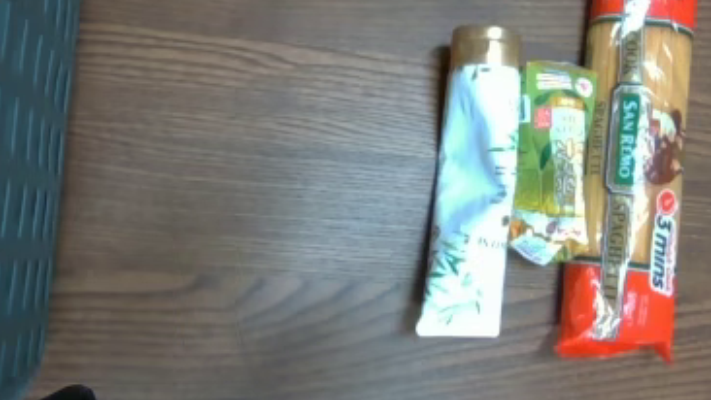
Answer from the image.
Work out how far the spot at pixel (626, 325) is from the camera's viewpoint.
419 mm
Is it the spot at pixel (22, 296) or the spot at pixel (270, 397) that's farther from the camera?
The spot at pixel (270, 397)
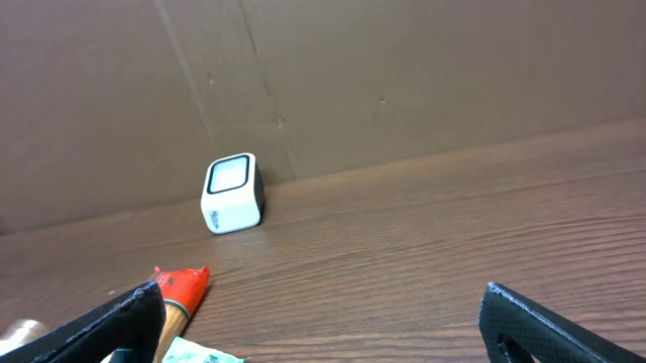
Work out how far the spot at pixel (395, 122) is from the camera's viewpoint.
595 mm
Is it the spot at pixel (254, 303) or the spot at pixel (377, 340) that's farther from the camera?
The spot at pixel (254, 303)
